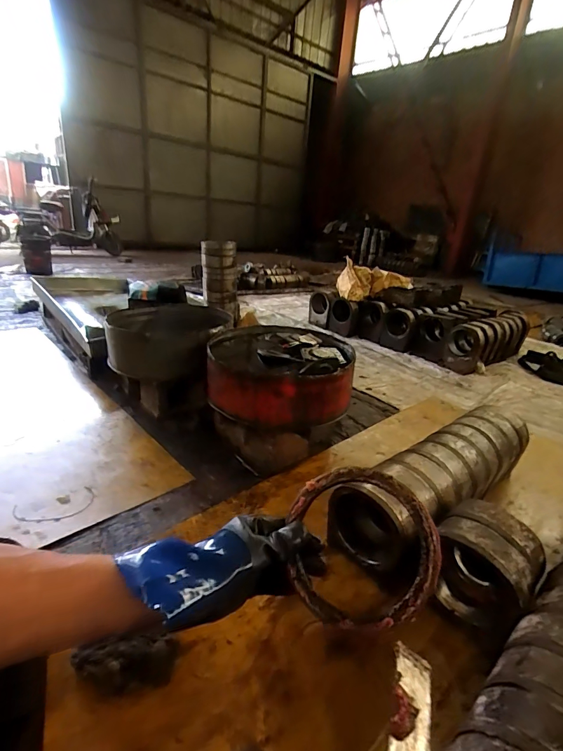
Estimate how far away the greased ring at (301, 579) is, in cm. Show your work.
Edge pixels: (360, 466), (360, 630)
Physical size ≈ 17.3 cm
Apparent size = 630 - 466 = 164 px
Focal length ≈ 380 px
Depth = focal length × physical size / apparent size = 380 × 17.3 / 164 = 40.1 cm
